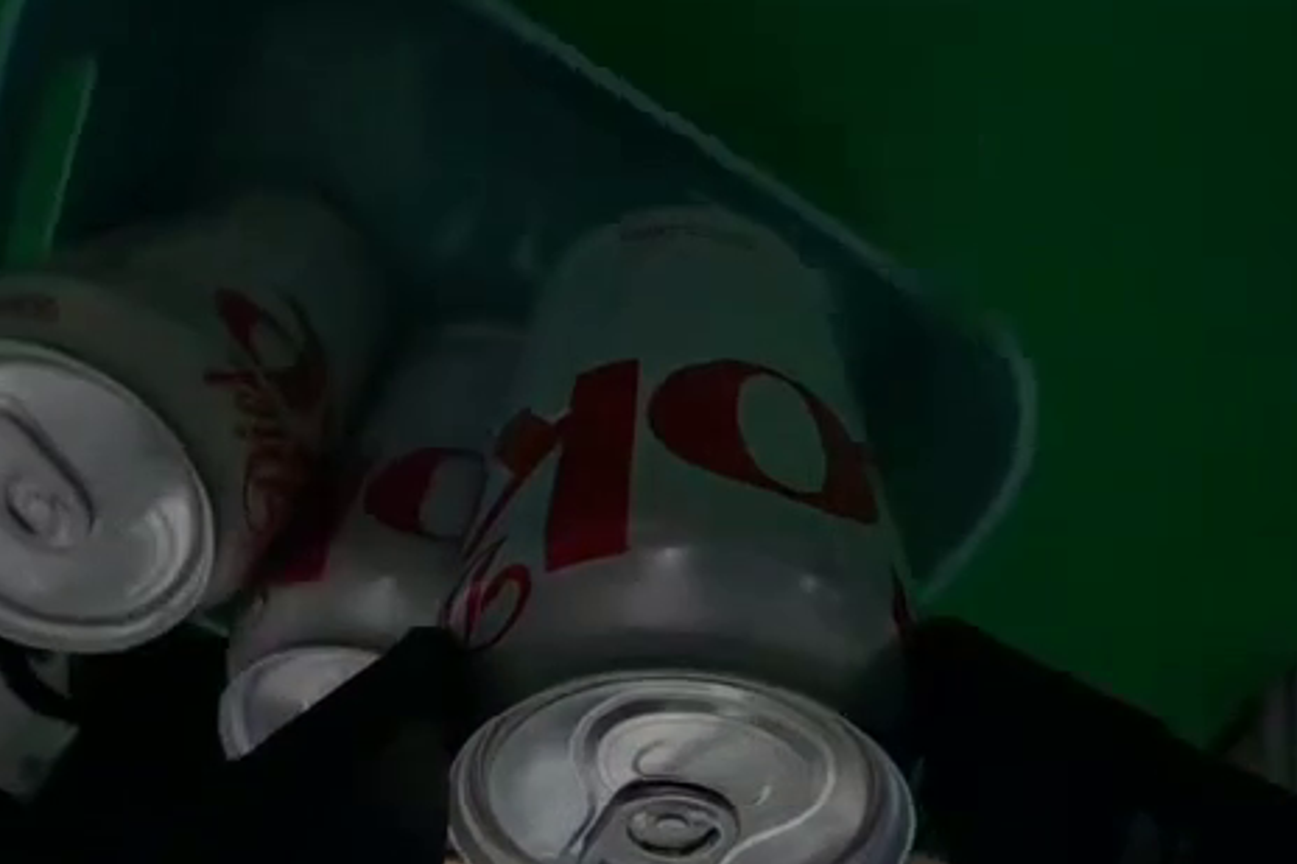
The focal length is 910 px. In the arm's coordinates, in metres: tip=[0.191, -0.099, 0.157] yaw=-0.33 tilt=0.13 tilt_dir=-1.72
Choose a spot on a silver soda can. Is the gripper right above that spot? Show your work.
Silver soda can: at (683, 806)
Going straight down, the gripper lands at: (666, 670)
Gap right in the picture ~ 0.000 m
Gap up in the picture ~ -0.006 m
Picture right, in the arm's axes = (cos(yaw), sin(yaw)) = (cos(-0.33), sin(-0.33)) = (0.946, -0.324)
Picture up, in the arm's axes = (-sin(yaw), cos(yaw)) = (0.324, 0.946)
Move = gap right * picture right + gap up * picture up = 0.000 * (0.946, -0.324) + (-0.006) * (0.324, 0.946) = (-0.002, -0.006) m
Goal = tip + move = (0.191, -0.099) + (-0.002, -0.006) = (0.189, -0.105) m
Distance to move = sqrt((-0.002)**2 + (-0.006)**2) = 0.006 m
Lined up (within 0.02 m)? 0.006 < 0.02, so yes
